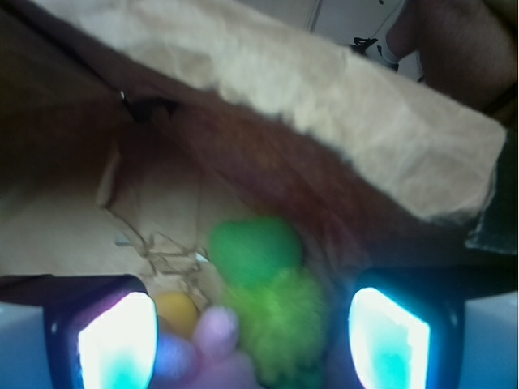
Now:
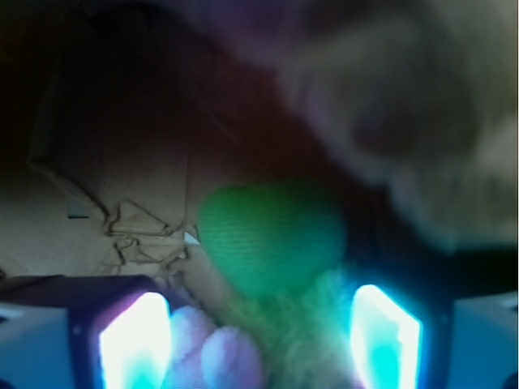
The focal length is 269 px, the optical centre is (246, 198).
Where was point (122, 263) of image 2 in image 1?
[155, 274]
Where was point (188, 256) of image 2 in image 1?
[200, 269]
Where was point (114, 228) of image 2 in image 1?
[149, 250]
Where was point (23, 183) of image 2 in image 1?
[83, 221]
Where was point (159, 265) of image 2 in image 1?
[181, 274]
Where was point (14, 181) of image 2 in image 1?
[76, 220]
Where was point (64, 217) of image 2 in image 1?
[113, 244]
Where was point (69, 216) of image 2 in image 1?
[116, 244]
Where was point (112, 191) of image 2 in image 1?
[146, 226]
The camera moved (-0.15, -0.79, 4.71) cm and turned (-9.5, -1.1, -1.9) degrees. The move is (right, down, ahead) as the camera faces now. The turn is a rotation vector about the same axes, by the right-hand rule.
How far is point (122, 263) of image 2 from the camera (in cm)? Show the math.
Same point in image 1: (155, 274)
Lens distortion: small
With the camera's turn undone = (155, 274) rotated by (9.5, 1.1, 1.9) degrees = (162, 224)
Parallax in x = 162 - 122 = 40 px
Pixels from centre = 162 - 246 = -84 px
Depth = (focal length · move right - pixels from centre · move ahead) / parallax = (269 · (-0.15) - (-84) · 4.71) / 40 = (-40.35 - (-395.64)) / 40 = 355.29 / 40 = 8.9 cm
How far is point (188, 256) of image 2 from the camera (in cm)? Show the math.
Same point in image 1: (200, 269)
Lens distortion: small
With the camera's turn undone = (200, 269) rotated by (9.5, 1.1, 1.9) degrees = (205, 221)
Parallax in y = 221 - 256 = -35 px
Pixels from centre = 221 - 198 = 23 px
Depth = (focal length · move down - pixels from centre · move ahead) / parallax = (269 · (-0.79) - 23 · 4.71) / (-35) = (-212.51 - 108.33) / (-35) = -320.84 / (-35) = 9.2 cm
